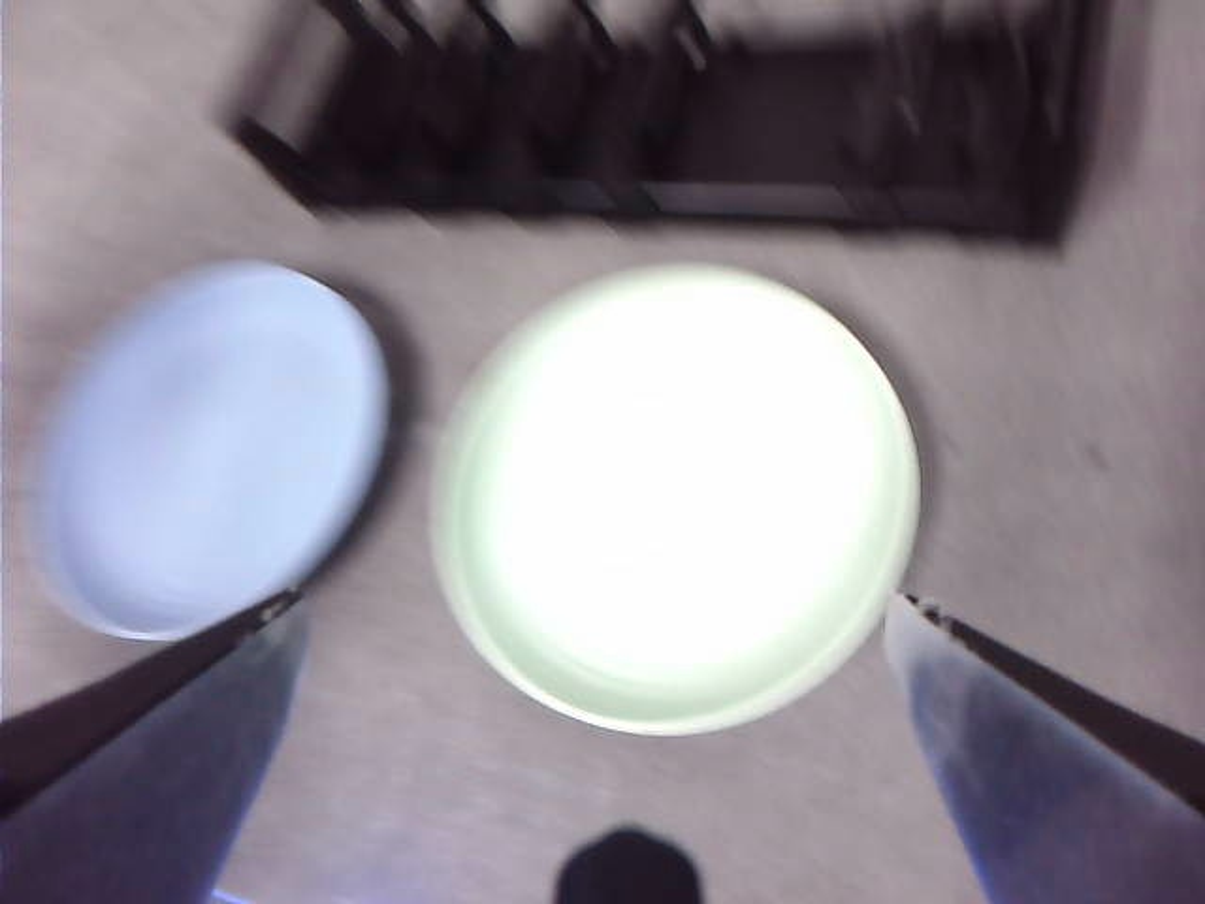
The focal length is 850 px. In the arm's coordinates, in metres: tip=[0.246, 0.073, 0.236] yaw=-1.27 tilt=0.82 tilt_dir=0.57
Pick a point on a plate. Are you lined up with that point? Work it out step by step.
Plate: at (674, 503)
Spot straight below the gripper: (767, 739)
Gap right in the picture ≈ -0.035 m
Gap up in the picture ≈ 0.098 m
Picture right, in the arm's axes = (cos(yaw), sin(yaw)) = (cos(-1.27), sin(-1.27)) = (0.296, -0.955)
Picture up, in the arm's axes = (-sin(yaw), cos(yaw)) = (0.955, 0.296)
Move = gap right · picture right + gap up · picture up = -0.035 · (0.296, -0.955) + 0.098 · (0.955, 0.296) = (0.083, 0.062) m
Target = tip + move = (0.246, 0.073) + (0.083, 0.062) = (0.329, 0.135) m
Distance to move = √(0.083² + 0.062²) = 0.104 m
Lined up (within 0.02 m)? 0.104 ≥ 0.02, so no
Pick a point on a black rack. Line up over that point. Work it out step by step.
Black rack: at (931, 123)
Spot straight below the gripper: (767, 739)
Gap right in the picture ≈ 0.094 m
Gap up in the picture ≈ 0.268 m
Picture right, in the arm's axes = (cos(yaw), sin(yaw)) = (cos(-1.27), sin(-1.27)) = (0.296, -0.955)
Picture up, in the arm's axes = (-sin(yaw), cos(yaw)) = (0.955, 0.296)
Move = gap right · picture right + gap up · picture up = 0.094 · (0.296, -0.955) + 0.268 · (0.955, 0.296) = (0.284, -0.010) m
Target = tip + move = (0.246, 0.073) + (0.284, -0.010) = (0.530, 0.063) m
Distance to move = √(0.284² + (-0.010)²) = 0.284 m
Lined up to begin with (within 0.02 m)? 0.284 ≥ 0.02, so no
